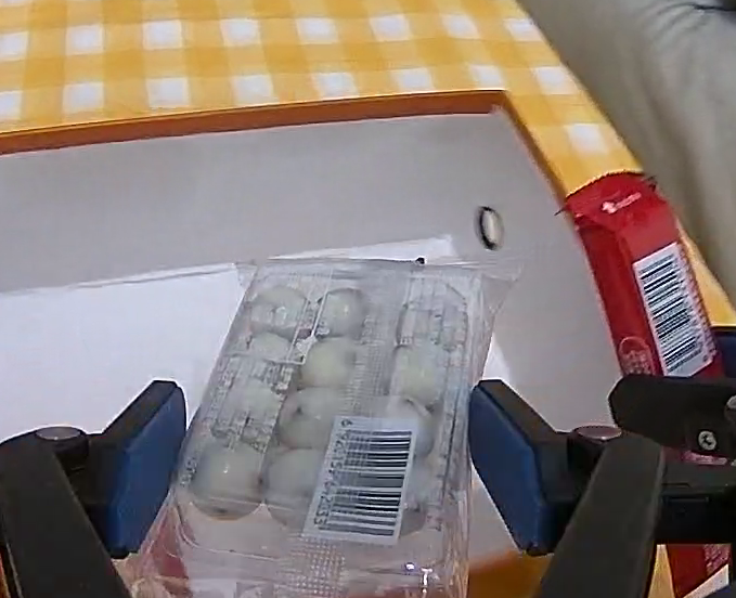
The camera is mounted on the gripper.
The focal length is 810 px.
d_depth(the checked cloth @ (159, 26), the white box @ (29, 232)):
7.0 in
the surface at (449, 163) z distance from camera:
16.2 in
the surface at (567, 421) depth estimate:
14.7 in
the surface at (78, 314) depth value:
15.6 in
